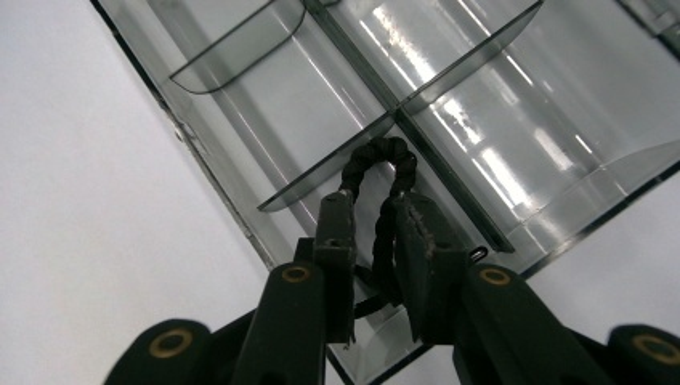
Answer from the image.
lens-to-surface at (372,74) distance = 141 millimetres
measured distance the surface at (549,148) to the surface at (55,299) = 215 millimetres
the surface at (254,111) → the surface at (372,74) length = 52 millimetres
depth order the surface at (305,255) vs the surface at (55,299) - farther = the surface at (55,299)
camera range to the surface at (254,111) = 147 millimetres
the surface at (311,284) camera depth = 64 millimetres
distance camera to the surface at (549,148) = 133 millimetres
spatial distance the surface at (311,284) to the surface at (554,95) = 125 millimetres
